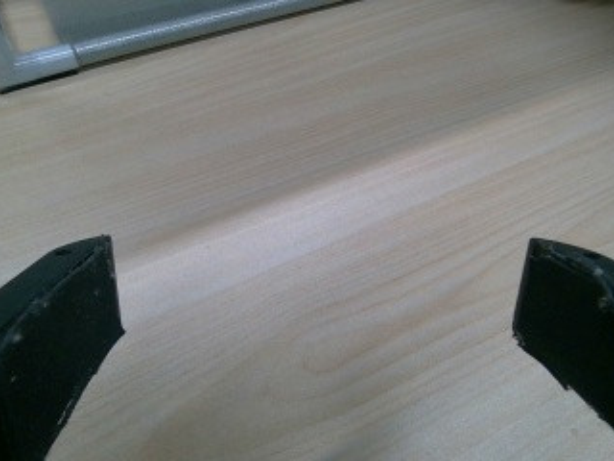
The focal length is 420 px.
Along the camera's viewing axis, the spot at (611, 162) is 8 in out.
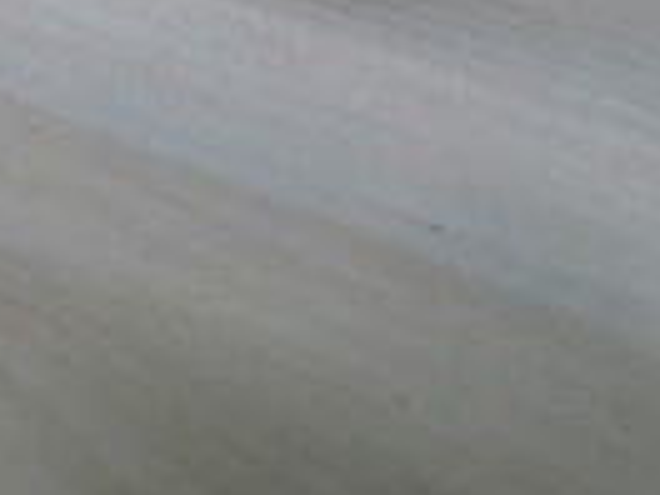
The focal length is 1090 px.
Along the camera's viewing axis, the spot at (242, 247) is 6 in out.
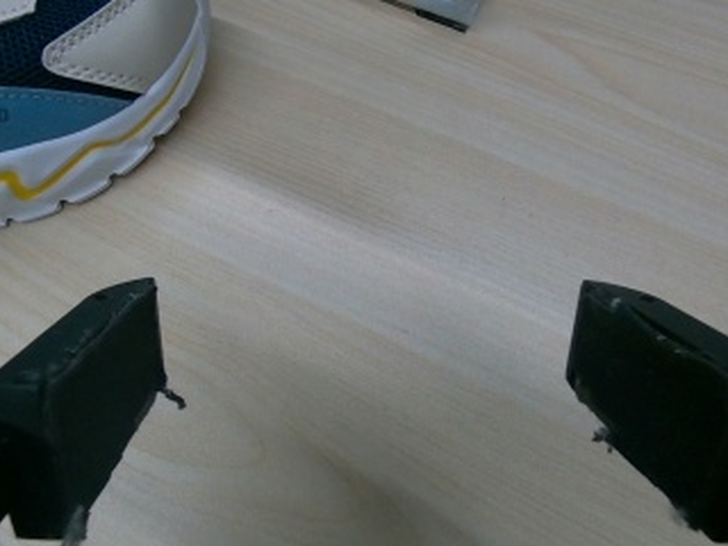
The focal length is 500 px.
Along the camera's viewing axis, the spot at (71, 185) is 6 in out.
